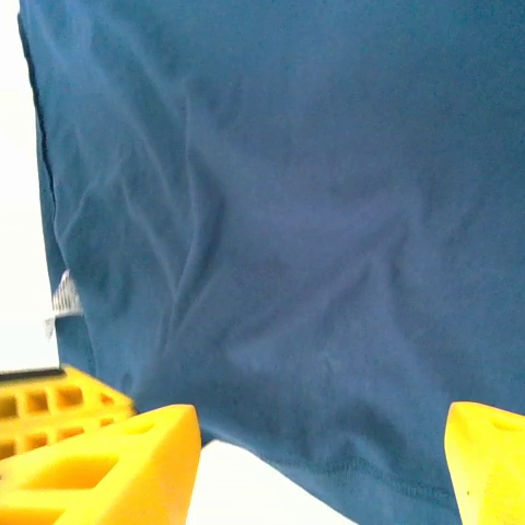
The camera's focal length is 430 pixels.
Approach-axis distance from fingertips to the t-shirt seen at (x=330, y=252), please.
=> Approximately 0.120 metres.
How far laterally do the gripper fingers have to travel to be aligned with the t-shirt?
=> For the t-shirt: 0.006 metres right.
